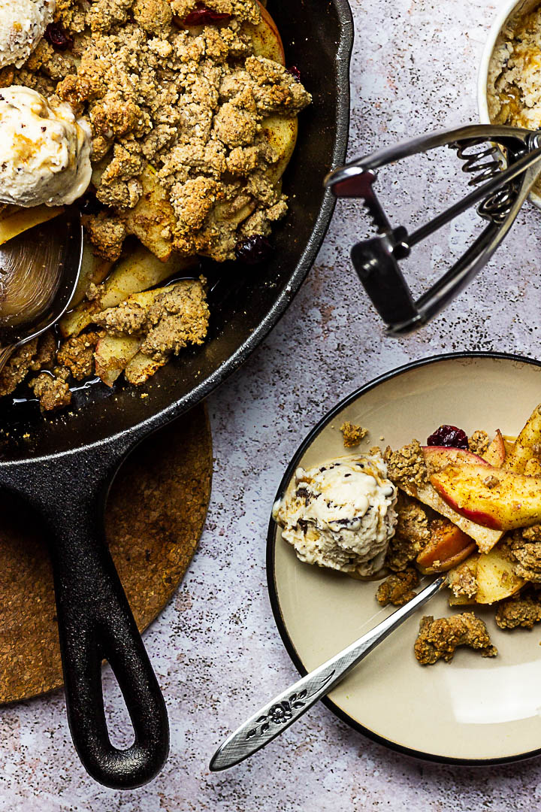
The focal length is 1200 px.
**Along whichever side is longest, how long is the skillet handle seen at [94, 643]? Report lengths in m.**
~0.119 m

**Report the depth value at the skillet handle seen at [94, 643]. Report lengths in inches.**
~19.6 in

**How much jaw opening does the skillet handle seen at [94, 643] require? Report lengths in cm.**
~3.4 cm

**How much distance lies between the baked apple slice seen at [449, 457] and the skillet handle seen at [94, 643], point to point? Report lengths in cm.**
~17.5 cm

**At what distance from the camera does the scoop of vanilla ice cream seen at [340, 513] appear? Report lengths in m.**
~0.514 m

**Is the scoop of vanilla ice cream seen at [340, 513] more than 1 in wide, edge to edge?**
yes

